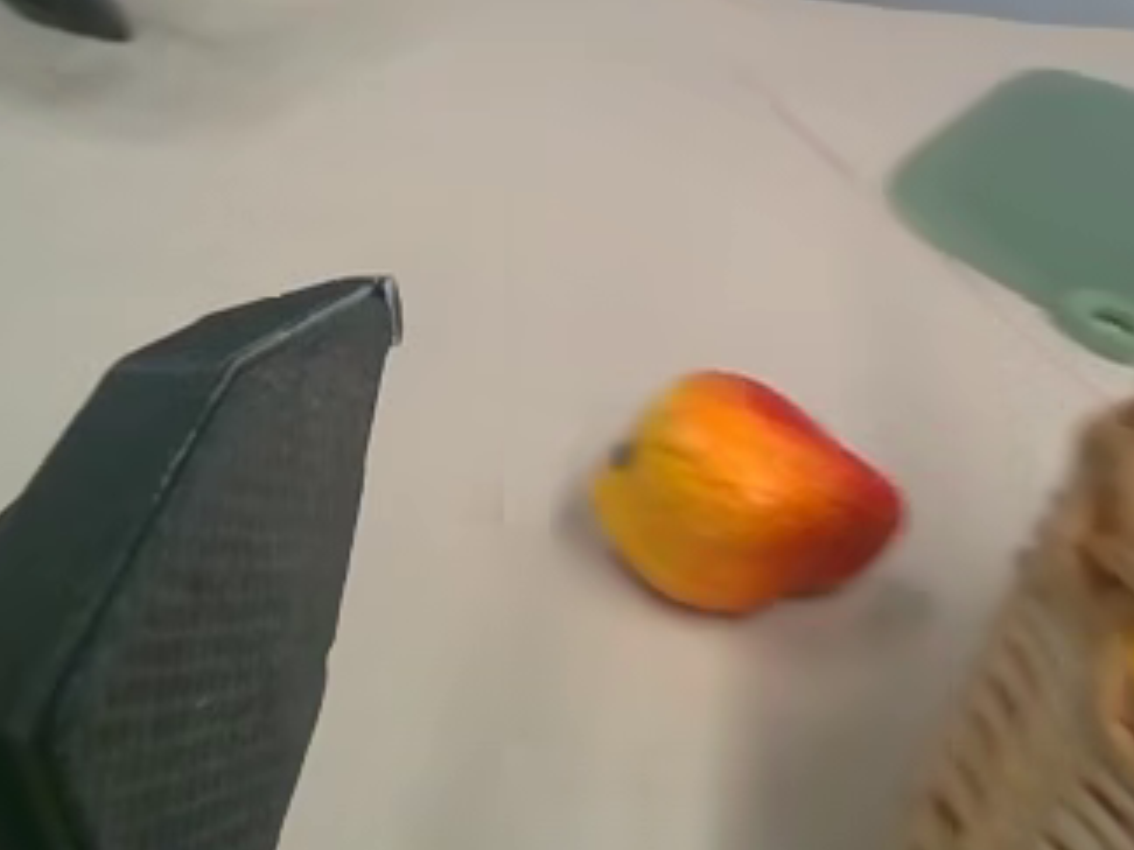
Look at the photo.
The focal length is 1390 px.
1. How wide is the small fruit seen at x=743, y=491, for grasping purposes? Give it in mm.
60
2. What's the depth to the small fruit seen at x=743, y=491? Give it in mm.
296
